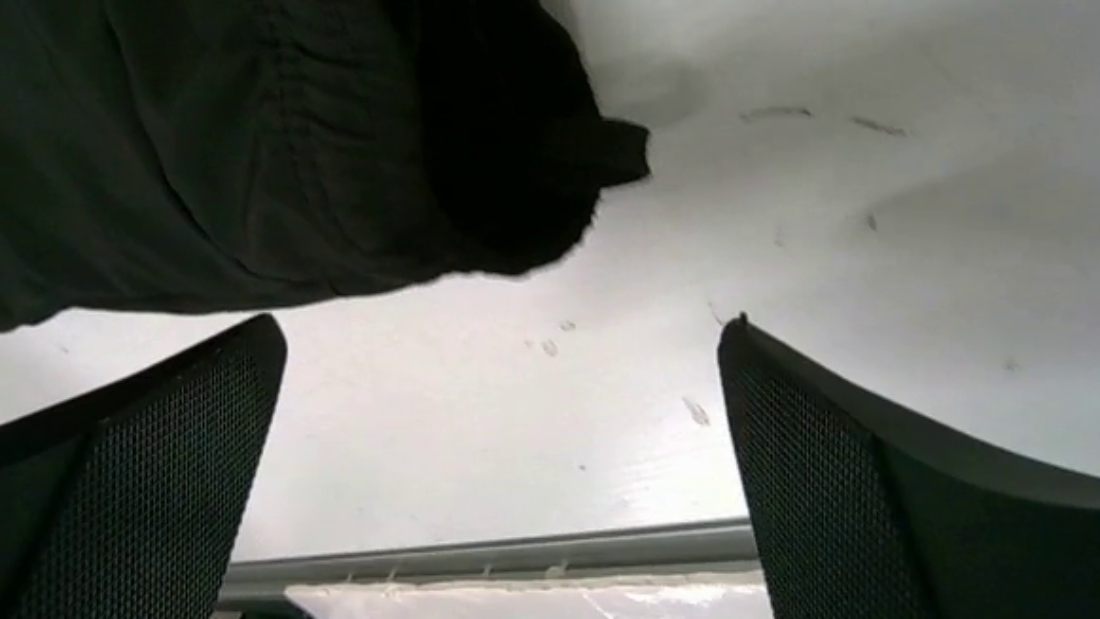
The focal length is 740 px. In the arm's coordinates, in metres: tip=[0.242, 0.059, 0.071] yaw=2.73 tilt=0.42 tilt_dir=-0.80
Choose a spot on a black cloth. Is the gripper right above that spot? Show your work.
Black cloth: at (250, 63)
Where the gripper would land: (544, 253)
Offset right in the image: about -0.068 m
Offset up in the image: about 0.035 m
Image right, in the arm's axes = (cos(yaw), sin(yaw)) = (cos(2.73), sin(2.73)) = (-0.916, 0.400)
Image up, in the arm's axes = (-sin(yaw), cos(yaw)) = (-0.400, -0.916)
Move = offset right * image right + offset up * image up = -0.068 * (-0.916, 0.400) + 0.035 * (-0.400, -0.916) = (0.048, -0.059) m
Goal = tip + move = (0.242, 0.059) + (0.048, -0.059) = (0.290, 0.000) m
Length of the move = sqrt(0.048^2 + (-0.059)^2) = 0.076 m
Lined up (within 0.02 m)? 0.076 >= 0.02, so no
